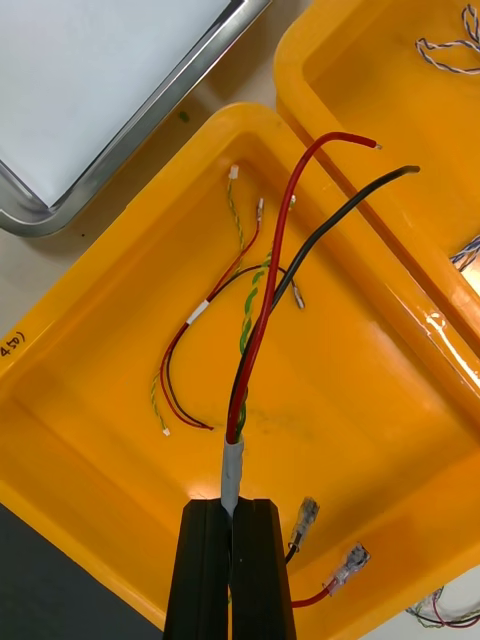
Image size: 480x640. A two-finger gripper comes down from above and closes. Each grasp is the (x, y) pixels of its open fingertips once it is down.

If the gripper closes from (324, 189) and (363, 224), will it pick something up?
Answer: Yes

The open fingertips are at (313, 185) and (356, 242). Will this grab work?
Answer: Yes

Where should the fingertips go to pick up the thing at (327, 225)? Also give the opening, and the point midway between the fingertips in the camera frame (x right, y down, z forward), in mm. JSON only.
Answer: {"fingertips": [[327, 186], [359, 227]], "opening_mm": 28, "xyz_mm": [60, -61, 212]}

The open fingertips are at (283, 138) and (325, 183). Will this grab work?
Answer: Yes

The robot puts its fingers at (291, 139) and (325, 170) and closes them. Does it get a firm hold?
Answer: Yes

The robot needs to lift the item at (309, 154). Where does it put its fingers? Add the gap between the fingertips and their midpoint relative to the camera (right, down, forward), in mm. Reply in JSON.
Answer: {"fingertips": [[287, 137], [325, 176]], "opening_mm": 28, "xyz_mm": [39, -85, 205]}

